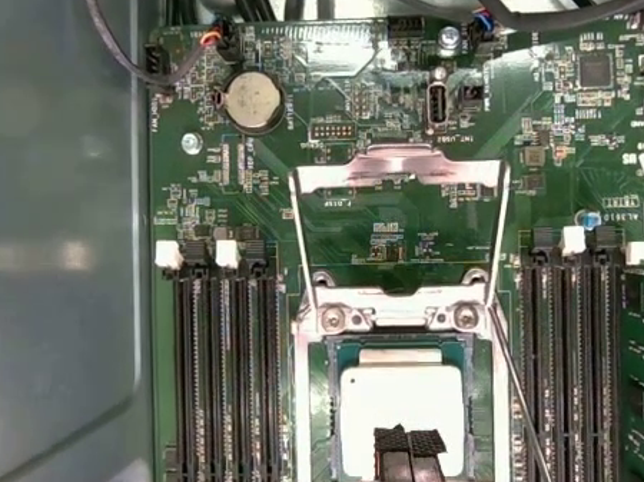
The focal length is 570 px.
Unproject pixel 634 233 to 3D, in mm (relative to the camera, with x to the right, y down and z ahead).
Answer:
(111, -3, 191)

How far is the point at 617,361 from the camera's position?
0.188 m

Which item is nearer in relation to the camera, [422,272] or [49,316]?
[49,316]

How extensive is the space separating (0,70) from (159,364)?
113mm

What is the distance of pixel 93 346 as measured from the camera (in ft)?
0.589

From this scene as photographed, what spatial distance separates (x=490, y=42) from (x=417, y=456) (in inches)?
5.42

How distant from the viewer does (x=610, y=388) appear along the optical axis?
0.189 meters

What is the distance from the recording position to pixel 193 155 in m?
0.212

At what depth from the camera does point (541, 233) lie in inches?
7.49

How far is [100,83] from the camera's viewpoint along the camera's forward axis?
0.611 feet

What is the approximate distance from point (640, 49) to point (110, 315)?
0.671 ft

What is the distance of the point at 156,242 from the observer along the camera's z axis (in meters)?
0.195

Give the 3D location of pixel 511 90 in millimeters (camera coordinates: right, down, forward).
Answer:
(68, -54, 197)

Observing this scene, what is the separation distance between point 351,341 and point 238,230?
0.186ft

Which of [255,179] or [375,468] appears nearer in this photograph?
[375,468]

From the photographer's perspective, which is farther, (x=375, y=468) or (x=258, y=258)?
(x=258, y=258)

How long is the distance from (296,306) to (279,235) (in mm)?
27

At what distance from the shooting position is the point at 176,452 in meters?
0.209

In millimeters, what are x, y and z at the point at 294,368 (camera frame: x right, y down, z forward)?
(-10, 46, 206)

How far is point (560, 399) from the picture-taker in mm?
193

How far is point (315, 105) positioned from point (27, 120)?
0.093 metres
